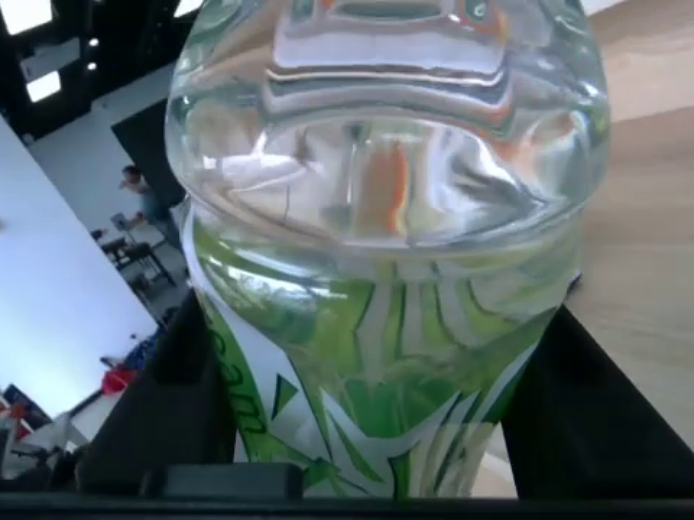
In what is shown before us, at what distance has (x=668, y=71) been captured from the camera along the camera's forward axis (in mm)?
566

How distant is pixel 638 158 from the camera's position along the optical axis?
508 mm

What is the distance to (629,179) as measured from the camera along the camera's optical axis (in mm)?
481

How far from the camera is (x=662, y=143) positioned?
0.507m

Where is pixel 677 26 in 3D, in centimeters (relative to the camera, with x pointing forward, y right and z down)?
(53.2, 36.3, -25.7)

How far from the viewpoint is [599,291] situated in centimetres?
36.8

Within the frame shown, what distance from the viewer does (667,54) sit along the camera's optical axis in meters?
0.557

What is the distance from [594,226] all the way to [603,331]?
0.484 feet

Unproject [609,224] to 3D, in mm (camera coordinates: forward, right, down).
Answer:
(435, 236, -32)

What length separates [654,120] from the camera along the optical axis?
1.871 ft

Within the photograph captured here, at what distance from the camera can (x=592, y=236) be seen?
1.427 ft

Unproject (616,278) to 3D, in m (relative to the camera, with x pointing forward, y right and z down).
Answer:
(0.371, 0.207, 0.014)

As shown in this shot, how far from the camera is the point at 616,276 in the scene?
373mm

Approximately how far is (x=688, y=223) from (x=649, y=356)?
0.146 meters
